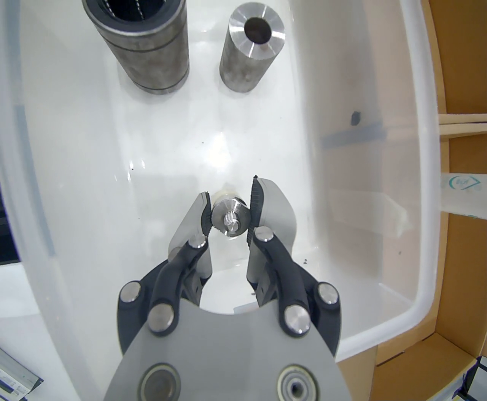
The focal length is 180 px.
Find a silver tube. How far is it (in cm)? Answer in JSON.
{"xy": [251, 53], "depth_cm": 11.2}
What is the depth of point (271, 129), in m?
0.172
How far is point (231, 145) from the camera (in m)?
0.166
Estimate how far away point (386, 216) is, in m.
0.118
